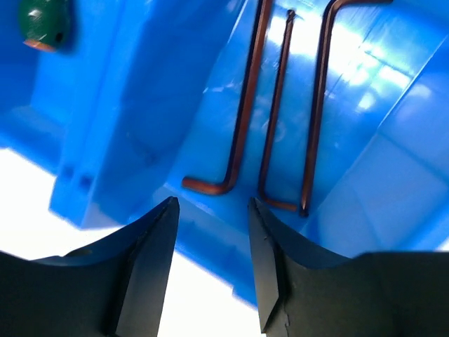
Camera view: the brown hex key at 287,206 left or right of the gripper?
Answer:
right
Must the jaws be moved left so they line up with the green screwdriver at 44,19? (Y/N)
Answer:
Y
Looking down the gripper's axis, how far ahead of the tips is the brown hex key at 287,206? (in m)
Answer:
roughly 0.042 meters
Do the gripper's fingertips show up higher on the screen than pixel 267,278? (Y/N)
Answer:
Y
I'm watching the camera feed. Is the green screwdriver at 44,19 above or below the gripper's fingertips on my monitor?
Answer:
above
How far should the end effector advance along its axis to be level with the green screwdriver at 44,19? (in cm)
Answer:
roughly 13.5 centimeters
